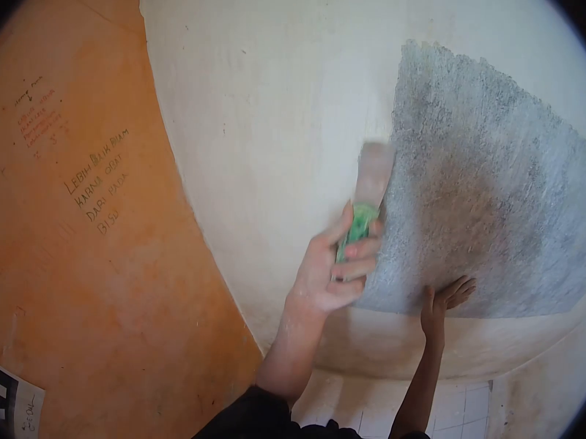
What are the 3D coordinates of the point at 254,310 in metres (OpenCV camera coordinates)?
(-0.127, 0.304, 0.705)

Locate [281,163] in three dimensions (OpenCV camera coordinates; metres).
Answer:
(-0.015, -0.078, 0.308)

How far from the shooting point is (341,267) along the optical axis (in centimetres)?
24.3

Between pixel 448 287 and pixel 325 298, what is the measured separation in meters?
0.320

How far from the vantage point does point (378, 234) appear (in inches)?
9.63

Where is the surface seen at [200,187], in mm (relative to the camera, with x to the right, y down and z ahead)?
(-166, -58, 381)

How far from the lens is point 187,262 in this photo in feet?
1.393

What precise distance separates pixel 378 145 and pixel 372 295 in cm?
35.1

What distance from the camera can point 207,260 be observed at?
502 millimetres

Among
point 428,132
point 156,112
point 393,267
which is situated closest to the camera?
point 428,132

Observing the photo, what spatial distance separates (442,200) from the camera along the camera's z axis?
0.895 feet

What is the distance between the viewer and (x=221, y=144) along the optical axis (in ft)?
1.012

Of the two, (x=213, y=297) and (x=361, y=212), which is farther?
(x=213, y=297)

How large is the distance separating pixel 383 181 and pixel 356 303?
0.365 meters

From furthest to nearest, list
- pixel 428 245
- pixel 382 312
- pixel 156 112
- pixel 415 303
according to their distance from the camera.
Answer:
pixel 382 312 → pixel 415 303 → pixel 428 245 → pixel 156 112

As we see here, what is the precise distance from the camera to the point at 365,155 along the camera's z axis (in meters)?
0.253

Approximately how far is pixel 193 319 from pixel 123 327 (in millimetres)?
219

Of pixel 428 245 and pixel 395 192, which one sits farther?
pixel 428 245

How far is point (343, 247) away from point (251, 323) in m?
0.686

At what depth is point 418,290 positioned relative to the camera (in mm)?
418

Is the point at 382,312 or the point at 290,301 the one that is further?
the point at 382,312

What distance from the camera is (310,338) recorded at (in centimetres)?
27.2

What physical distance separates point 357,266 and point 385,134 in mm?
158
